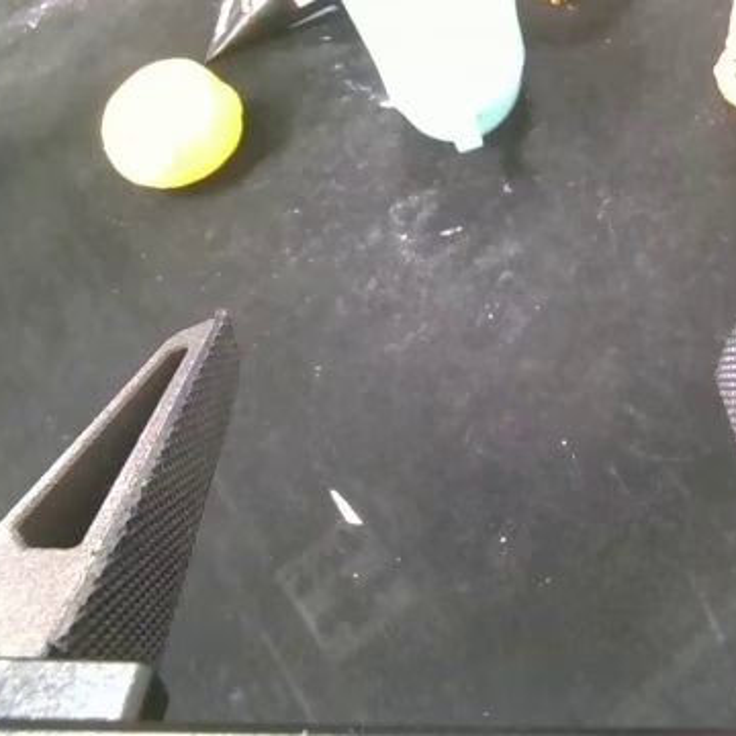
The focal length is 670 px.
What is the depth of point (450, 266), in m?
0.34
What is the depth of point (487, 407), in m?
0.31
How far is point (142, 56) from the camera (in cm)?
47.0
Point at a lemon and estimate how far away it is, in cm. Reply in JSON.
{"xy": [172, 119], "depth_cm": 37.6}
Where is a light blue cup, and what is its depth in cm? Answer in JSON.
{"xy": [444, 43], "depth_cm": 30.3}
